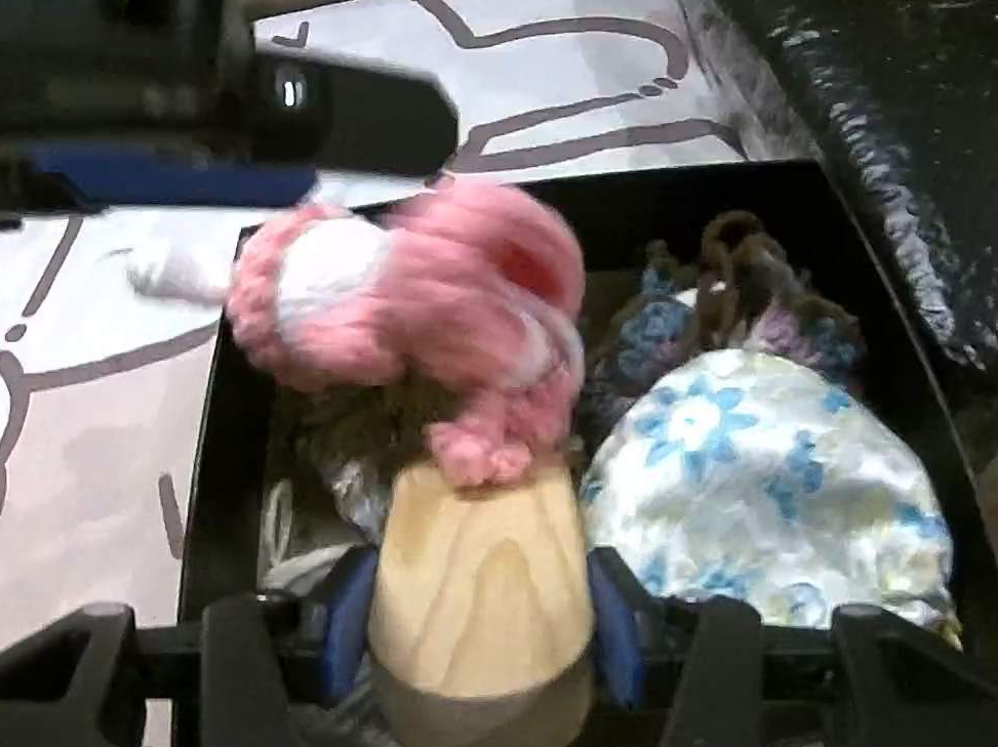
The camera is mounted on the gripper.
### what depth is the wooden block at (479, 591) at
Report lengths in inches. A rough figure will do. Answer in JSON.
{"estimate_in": 5}

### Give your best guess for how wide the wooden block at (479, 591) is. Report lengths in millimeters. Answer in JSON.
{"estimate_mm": 36}

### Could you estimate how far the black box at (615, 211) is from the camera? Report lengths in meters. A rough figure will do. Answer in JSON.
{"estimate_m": 0.25}

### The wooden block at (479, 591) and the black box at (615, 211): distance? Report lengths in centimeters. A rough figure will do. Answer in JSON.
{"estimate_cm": 16}

